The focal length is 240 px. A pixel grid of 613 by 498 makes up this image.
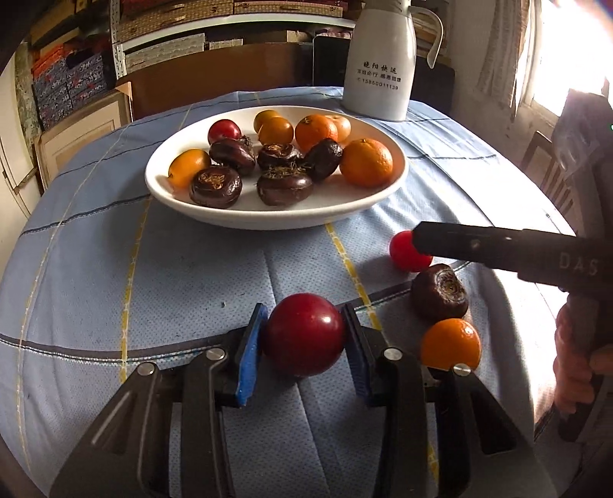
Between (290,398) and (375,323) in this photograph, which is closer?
(290,398)

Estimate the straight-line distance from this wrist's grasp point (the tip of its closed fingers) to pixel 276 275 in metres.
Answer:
0.032

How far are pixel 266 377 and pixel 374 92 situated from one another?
1.499ft

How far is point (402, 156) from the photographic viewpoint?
0.648 feet

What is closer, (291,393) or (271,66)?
(291,393)

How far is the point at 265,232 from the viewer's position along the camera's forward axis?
174 millimetres

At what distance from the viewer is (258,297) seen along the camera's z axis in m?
0.140

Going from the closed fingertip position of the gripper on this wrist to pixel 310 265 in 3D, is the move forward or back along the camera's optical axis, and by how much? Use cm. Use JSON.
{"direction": "forward", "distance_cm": 2.6}

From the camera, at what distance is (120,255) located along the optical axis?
153mm

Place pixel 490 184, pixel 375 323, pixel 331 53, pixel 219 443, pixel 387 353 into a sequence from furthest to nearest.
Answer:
pixel 331 53, pixel 490 184, pixel 375 323, pixel 387 353, pixel 219 443

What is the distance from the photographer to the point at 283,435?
0.290 ft

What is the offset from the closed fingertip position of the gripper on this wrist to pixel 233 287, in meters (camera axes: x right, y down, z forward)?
(-0.043, -0.013, 0.012)

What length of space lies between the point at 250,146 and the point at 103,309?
0.597ft

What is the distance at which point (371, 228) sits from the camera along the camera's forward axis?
18.1 centimetres

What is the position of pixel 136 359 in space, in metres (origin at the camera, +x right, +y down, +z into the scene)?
(-0.100, 0.064, 0.105)

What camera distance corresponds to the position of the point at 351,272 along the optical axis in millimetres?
154

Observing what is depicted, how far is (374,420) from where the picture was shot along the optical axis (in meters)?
0.093

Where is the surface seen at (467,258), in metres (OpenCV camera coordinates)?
(0.085, 0.003, 0.100)

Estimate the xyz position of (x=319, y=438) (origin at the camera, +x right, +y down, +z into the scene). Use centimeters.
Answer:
(0.8, 9.0, 8.8)

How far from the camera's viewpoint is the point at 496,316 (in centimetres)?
12.9

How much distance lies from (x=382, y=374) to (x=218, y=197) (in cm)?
15.1

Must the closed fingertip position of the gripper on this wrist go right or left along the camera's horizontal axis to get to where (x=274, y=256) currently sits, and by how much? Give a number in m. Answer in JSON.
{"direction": "left", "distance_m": 0.019}

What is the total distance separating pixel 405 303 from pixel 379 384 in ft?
0.274

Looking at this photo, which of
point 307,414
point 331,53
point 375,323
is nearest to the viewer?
point 307,414

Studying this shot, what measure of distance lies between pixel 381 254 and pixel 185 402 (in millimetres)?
151

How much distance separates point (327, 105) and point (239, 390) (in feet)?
1.591

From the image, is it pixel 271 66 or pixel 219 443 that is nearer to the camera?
pixel 219 443
